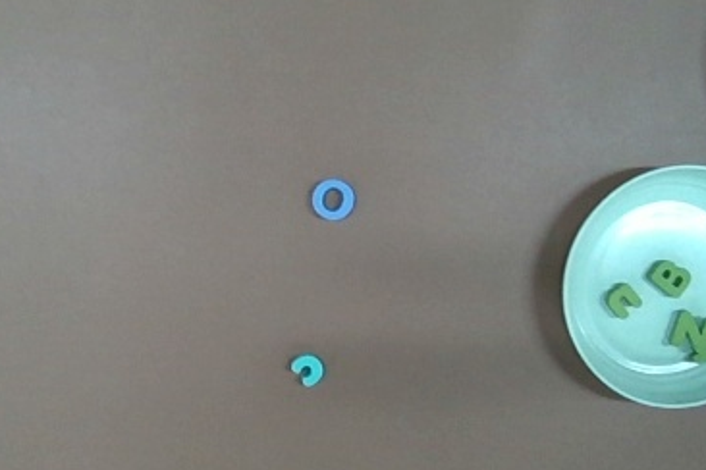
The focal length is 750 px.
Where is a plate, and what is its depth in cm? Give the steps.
Position in the image: (687, 239)
Edge pixels: (681, 166), (681, 407)
Size in the image = 407 − 166 = 241 px
Actual size ≈ 19.7 cm
Depth = focal length × actual size / size in the image = 750 × 19.7 / 241 = 61.3 cm
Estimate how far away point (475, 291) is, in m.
0.617
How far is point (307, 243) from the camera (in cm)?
60.6
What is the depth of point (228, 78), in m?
0.591
